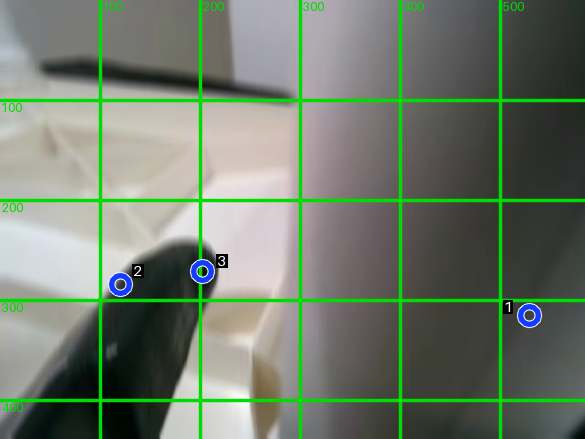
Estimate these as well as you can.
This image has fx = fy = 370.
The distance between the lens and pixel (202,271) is 3.7 inches.
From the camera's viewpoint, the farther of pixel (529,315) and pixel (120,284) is pixel (529,315).
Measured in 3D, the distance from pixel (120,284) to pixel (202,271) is 0.8 inches.
